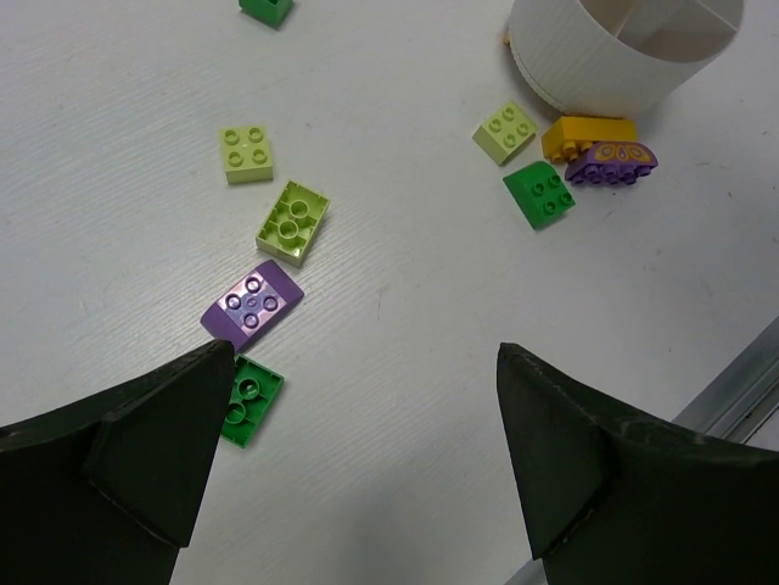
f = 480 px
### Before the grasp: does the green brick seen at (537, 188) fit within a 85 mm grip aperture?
Yes.

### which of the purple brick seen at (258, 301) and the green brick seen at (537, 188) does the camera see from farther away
The green brick.

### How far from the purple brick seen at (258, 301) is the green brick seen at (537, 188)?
22.2 cm.

